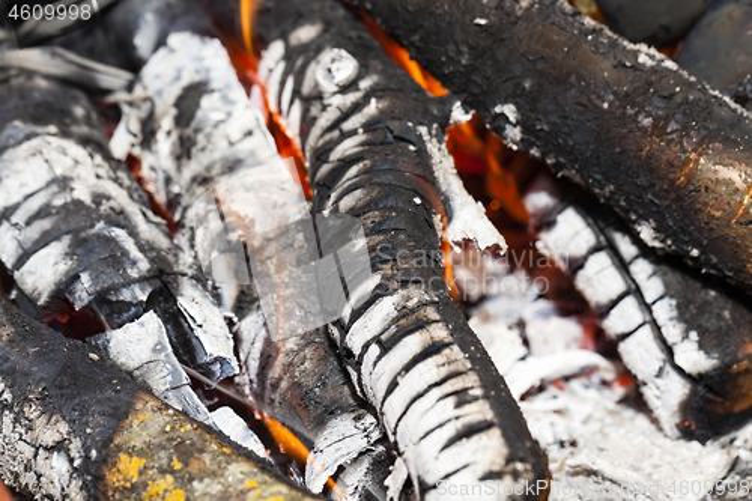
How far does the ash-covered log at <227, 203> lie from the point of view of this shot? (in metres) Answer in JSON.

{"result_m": 0.373}

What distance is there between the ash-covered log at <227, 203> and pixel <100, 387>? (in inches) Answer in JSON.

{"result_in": 5.1}

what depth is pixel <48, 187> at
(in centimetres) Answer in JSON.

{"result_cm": 36.7}

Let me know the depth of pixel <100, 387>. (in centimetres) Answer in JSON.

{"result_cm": 27.8}

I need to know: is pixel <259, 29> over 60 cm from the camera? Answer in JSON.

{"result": false}

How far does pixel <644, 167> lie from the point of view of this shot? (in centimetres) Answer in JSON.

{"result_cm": 33.3}

